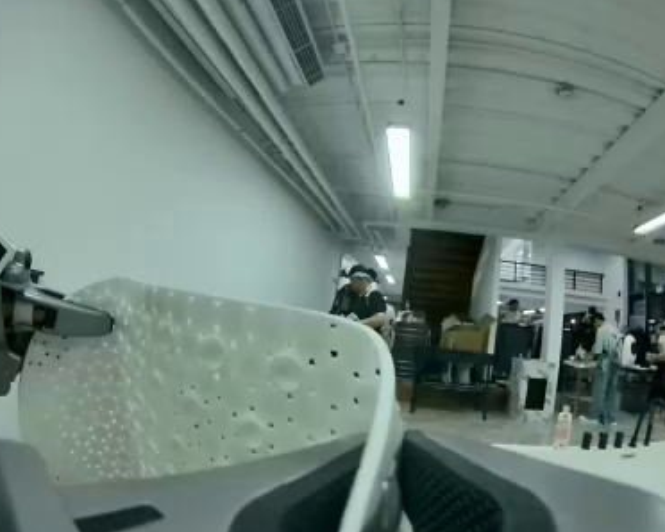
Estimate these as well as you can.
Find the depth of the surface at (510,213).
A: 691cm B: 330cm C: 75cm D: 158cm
B: 330cm

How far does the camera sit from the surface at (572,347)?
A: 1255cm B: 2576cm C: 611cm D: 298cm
D: 298cm

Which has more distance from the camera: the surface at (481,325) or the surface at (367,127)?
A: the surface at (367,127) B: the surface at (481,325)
B: the surface at (481,325)

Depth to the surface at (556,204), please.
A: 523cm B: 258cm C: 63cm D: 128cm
B: 258cm

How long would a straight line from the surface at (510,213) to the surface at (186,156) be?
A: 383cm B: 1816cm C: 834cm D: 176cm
A: 383cm

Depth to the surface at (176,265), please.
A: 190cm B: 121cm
A: 190cm

